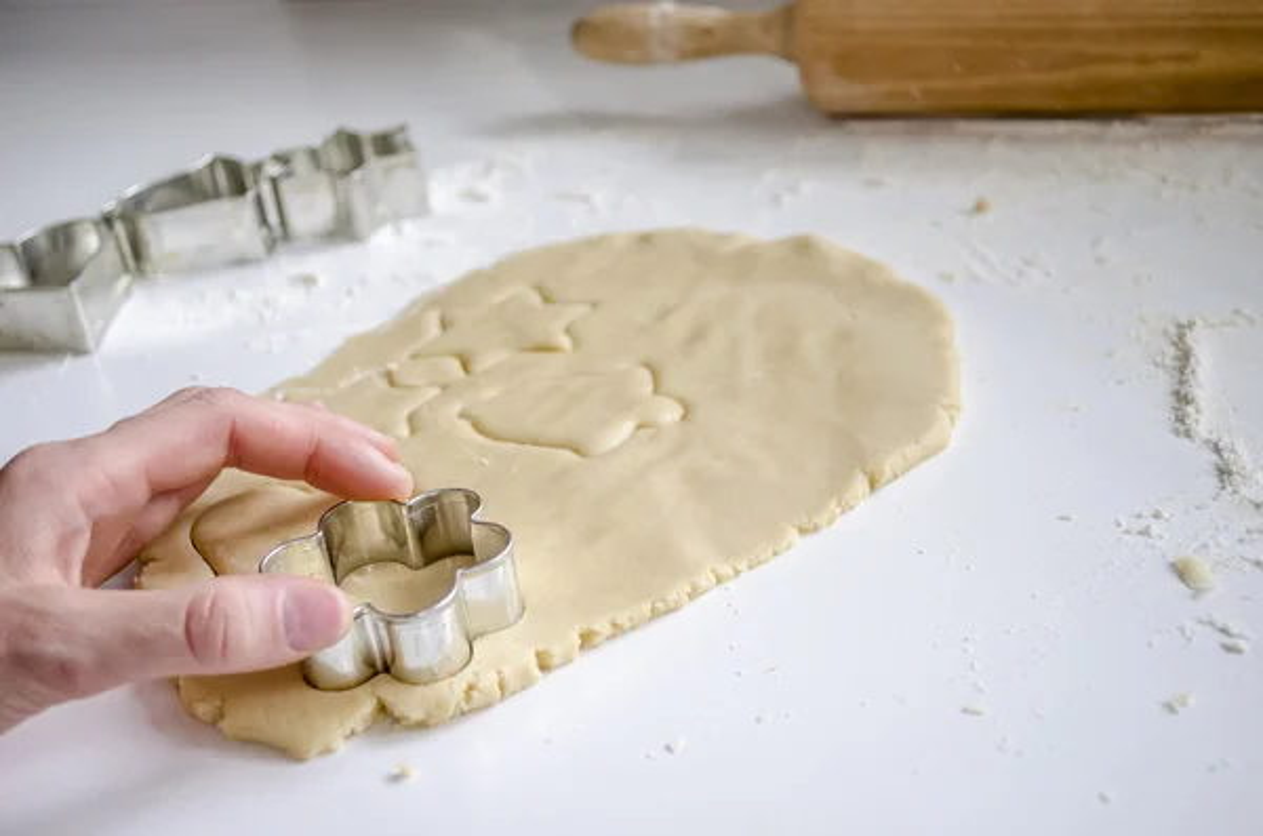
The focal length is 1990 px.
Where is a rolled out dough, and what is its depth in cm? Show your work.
Pixel: (600, 445)
Edge pixels: (146, 584), (935, 300)
Size in pixels = √((935 - 146)² + (584 - 300)²) = 839 px
Physical size ≈ 21.8 cm
Depth = focal length × physical size / size in pixels = 1990 × 21.8 / 839 = 51.7 cm
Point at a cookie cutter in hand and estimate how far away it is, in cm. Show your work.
Pixel: (409, 548)
Edge pixels: (262, 571), (514, 563)
Size in pixels = √((514 - 262)² + (571 - 563)²) = 252 px
Physical size ≈ 5.7 cm
Depth = focal length × physical size / size in pixels = 1990 × 5.7 / 252 = 45.0 cm
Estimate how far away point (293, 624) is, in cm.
40.6
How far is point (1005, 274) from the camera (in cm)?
59.6
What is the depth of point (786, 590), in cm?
46.2
